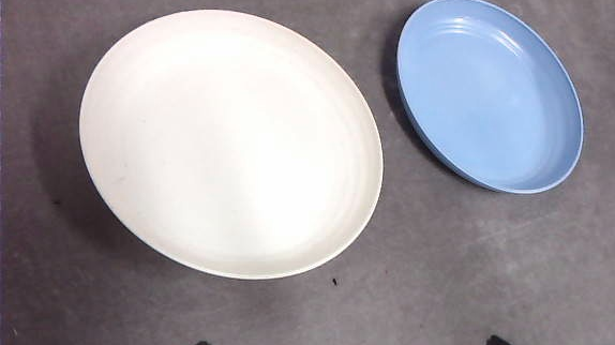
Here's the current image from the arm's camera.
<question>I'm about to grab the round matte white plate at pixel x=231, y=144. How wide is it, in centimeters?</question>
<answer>20.0</answer>
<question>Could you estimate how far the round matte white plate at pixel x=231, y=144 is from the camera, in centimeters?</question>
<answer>35.1</answer>
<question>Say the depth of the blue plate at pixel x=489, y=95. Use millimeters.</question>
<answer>468</answer>
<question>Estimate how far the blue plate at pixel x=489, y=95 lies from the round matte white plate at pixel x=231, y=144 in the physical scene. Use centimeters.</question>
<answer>25.7</answer>
